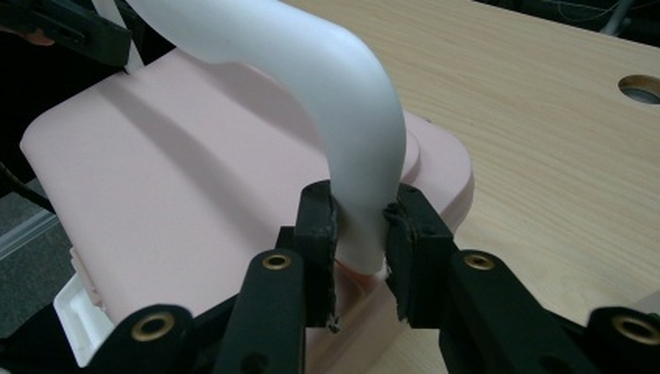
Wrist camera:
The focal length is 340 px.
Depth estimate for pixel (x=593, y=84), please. Estimated at 372 millimetres.
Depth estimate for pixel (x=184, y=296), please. Estimated at 108 millimetres.
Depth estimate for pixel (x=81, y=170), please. Estimated at 174 millimetres.
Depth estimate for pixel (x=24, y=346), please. Estimated at 315 millimetres.
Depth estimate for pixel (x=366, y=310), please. Estimated at 107 millimetres.
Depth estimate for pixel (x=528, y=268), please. Estimated at 259 millimetres.
